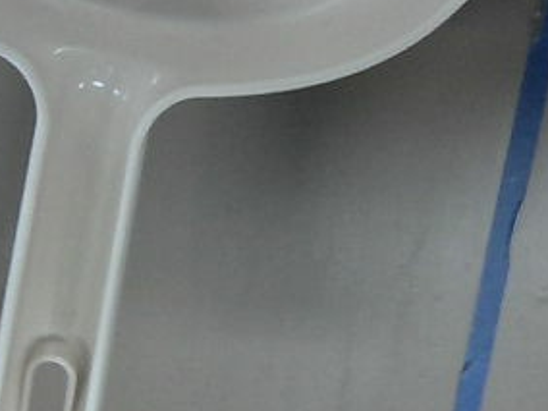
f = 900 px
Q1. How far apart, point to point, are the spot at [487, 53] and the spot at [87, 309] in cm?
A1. Straight line: 16.4 cm.

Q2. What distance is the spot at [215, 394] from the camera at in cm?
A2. Maybe 34.9 cm.

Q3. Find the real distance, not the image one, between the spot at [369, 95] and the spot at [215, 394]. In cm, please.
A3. I get 12.9 cm.

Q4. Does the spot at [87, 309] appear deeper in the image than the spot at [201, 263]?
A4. no

